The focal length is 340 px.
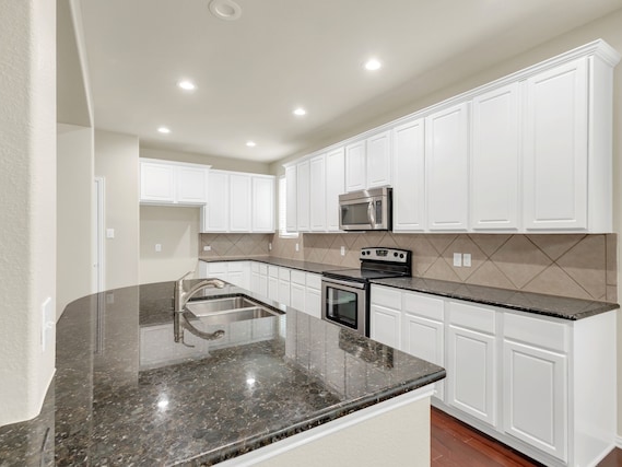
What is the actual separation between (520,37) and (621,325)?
6.74 ft

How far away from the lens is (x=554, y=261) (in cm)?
233

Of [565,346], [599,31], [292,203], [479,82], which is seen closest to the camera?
[565,346]

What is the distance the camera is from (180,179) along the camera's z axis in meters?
5.38

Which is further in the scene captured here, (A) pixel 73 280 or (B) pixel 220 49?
(A) pixel 73 280

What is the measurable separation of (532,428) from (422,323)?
3.00ft

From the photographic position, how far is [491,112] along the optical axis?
8.14 ft

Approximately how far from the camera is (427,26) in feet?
7.38

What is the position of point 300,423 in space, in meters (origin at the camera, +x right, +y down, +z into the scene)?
(-0.02, 0.43, 0.77)

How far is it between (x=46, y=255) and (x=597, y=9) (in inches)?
123

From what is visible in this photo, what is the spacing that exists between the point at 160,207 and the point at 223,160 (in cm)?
136

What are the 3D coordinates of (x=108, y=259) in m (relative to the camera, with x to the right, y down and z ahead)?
(-2.75, 0.36, 4.69)

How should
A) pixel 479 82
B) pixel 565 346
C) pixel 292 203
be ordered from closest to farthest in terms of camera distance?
pixel 565 346, pixel 479 82, pixel 292 203

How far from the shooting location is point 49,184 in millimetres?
878

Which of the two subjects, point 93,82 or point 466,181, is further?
point 93,82

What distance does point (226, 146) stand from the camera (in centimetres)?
536

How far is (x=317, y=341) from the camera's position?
52.2 inches

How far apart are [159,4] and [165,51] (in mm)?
561

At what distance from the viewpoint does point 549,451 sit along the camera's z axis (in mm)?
1861

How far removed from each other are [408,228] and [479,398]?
1525 millimetres

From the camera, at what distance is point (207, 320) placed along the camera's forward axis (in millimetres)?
2137

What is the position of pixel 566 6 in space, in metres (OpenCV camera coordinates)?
(1.59, -1.41, 2.04)

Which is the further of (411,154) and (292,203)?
(292,203)
